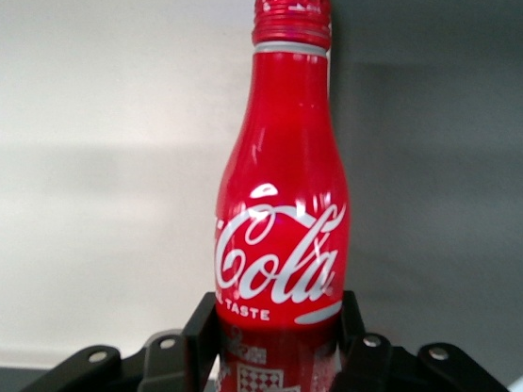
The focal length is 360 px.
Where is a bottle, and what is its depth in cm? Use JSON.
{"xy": [284, 204], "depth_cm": 11.3}
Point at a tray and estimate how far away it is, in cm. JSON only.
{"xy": [122, 61], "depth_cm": 22.8}
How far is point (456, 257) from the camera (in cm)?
24.2
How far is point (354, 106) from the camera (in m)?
0.227
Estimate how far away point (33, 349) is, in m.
0.270
